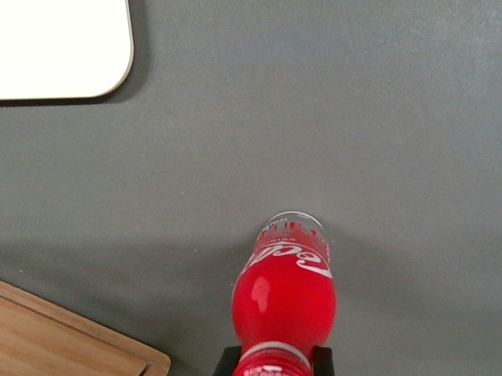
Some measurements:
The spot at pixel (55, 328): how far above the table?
3.1 cm.
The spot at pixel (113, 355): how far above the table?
3.5 cm.
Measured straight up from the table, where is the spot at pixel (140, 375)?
4.0 cm.
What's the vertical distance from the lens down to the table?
28.2 cm.
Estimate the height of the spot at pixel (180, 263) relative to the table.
0.0 cm.
